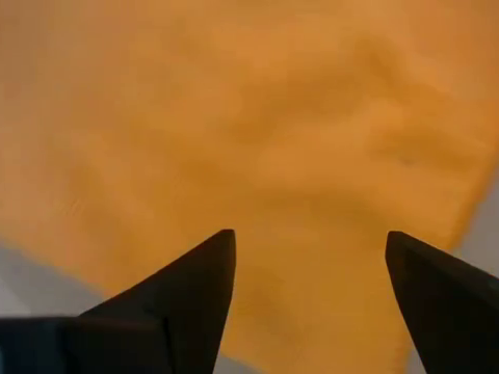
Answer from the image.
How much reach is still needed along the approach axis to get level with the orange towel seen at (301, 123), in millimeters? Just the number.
51
